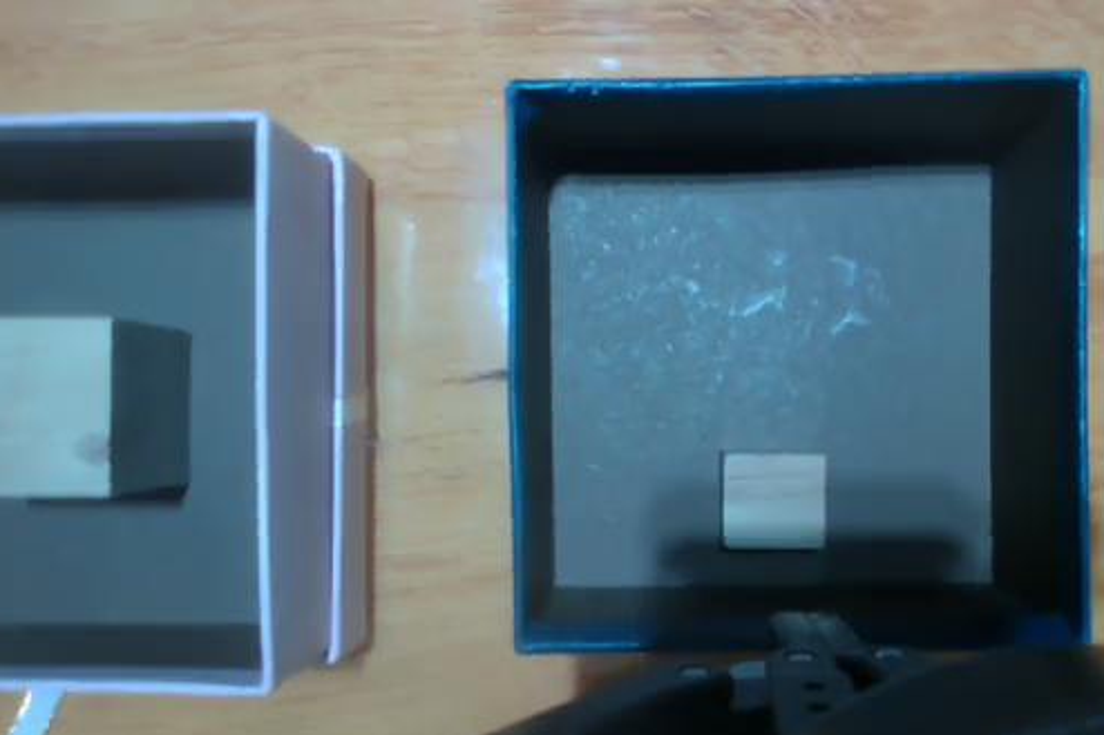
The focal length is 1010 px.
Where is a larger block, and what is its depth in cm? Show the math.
Pixel: (54, 403)
Opposite edges: (58, 499), (61, 316)
Size in the image = sqrt((61 - 58)^2 + (499 - 316)^2) = 183 px
Physical size ≈ 5.0 cm
Distance from the camera = focal length * physical size / size in the image = 1010 * 5.0 / 183 = 27.6 cm
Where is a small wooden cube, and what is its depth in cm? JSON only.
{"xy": [769, 501], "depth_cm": 29.5}
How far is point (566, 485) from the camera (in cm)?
32.8
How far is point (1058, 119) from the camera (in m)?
0.269
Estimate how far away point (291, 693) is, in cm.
33.3
